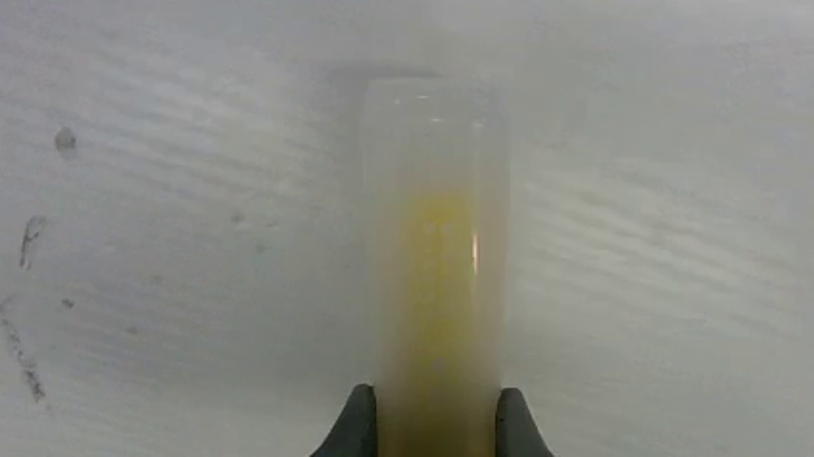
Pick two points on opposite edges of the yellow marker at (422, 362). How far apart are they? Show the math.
Physical size ≈ 2.6 cm
Endpoints: (377, 362), (498, 362)
Size in the image = 498 - 377 = 121 px
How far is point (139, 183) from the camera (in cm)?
14.4
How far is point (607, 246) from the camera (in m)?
0.16
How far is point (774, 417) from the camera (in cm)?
18.0
